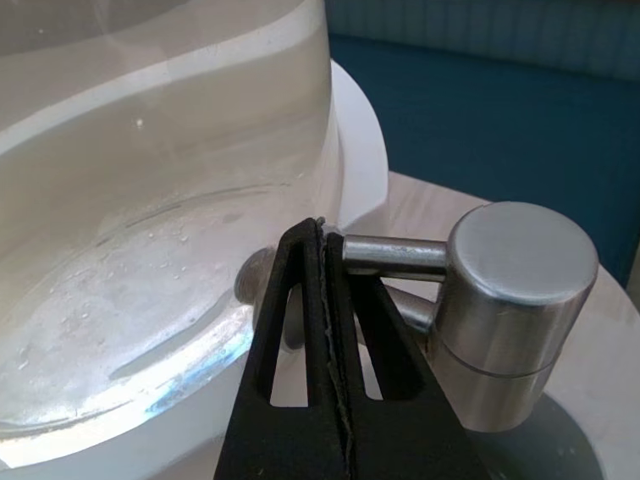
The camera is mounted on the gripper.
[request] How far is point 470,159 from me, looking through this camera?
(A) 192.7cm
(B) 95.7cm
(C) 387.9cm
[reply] (B)
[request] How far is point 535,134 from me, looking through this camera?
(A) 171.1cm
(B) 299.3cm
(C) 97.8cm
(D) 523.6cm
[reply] (C)
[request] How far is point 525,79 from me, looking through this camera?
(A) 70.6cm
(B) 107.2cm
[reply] (B)
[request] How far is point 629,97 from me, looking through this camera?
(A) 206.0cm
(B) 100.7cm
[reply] (B)
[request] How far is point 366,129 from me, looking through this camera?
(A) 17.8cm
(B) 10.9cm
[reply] (A)
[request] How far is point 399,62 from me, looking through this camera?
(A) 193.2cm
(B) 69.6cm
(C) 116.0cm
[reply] (C)
